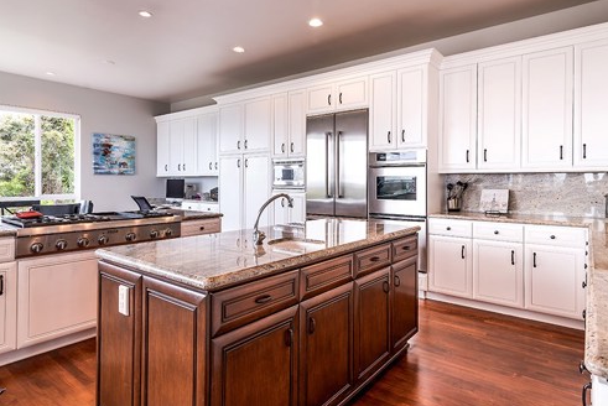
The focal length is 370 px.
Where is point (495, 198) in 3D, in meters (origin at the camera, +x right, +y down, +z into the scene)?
(2.06, -0.05, 3.87)

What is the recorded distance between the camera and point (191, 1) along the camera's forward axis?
3.30m

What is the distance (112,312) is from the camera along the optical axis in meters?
1.79

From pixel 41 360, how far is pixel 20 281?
603mm

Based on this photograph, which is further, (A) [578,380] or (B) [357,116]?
(B) [357,116]

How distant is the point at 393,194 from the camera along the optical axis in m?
3.99

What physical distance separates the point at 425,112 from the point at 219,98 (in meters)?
3.39

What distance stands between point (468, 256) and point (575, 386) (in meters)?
1.44

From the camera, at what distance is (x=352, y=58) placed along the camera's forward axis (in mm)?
4897

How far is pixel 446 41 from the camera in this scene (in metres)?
4.12

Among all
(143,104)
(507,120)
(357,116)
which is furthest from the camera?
(143,104)

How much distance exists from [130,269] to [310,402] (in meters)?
1.03

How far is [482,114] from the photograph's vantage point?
3673mm

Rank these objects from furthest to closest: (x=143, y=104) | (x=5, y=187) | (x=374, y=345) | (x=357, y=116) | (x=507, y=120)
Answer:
(x=143, y=104) → (x=5, y=187) → (x=357, y=116) → (x=507, y=120) → (x=374, y=345)

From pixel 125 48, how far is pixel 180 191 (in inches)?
118

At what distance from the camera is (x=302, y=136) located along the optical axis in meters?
4.76

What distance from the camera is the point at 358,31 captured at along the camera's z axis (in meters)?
3.93

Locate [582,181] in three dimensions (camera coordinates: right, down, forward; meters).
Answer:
(2.68, -0.21, 3.44)

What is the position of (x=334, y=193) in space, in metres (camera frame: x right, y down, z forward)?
(0.38, -0.12, 4.41)

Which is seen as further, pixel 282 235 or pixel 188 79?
pixel 188 79

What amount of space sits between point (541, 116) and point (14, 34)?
5.65 meters

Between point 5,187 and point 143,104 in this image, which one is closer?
point 5,187

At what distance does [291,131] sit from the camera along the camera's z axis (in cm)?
489
